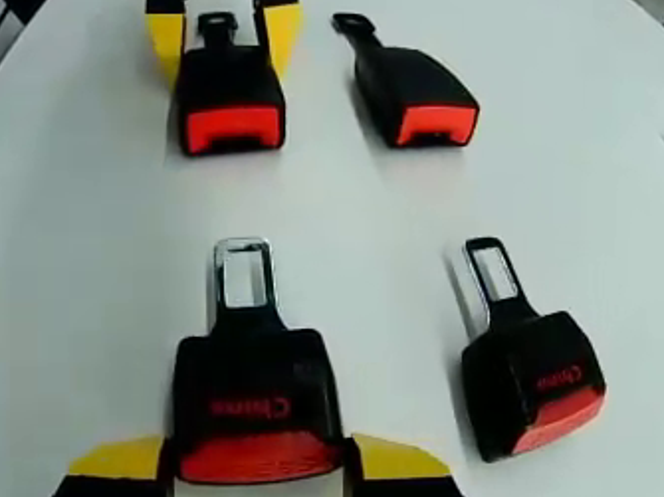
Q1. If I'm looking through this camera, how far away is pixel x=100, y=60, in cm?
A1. 24.1cm

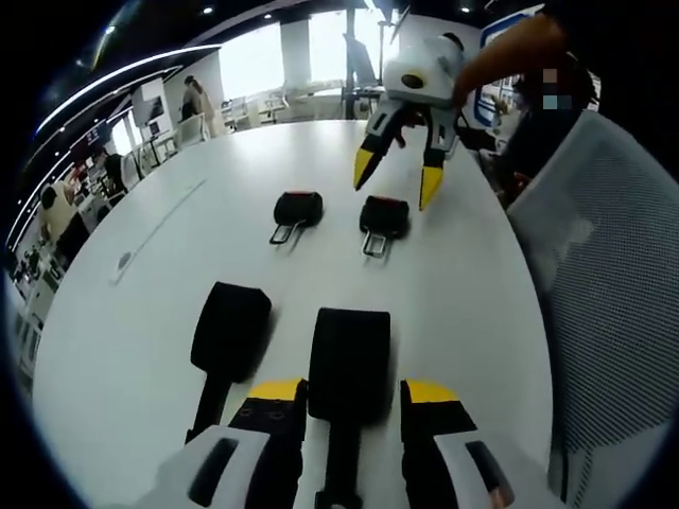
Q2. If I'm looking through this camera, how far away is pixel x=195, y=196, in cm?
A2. 34.6cm

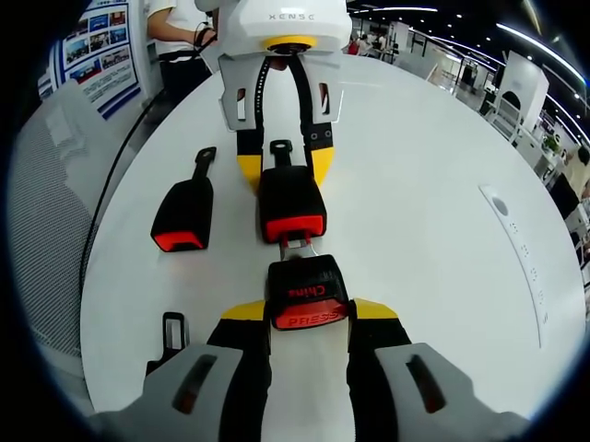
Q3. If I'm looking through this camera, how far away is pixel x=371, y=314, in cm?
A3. 8.6cm

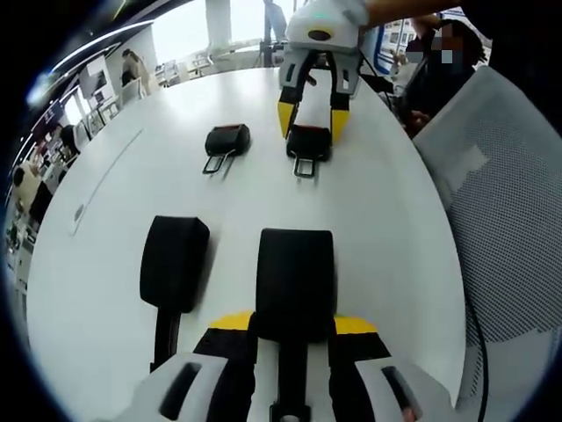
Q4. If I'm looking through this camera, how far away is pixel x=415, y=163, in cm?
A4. 21.4cm

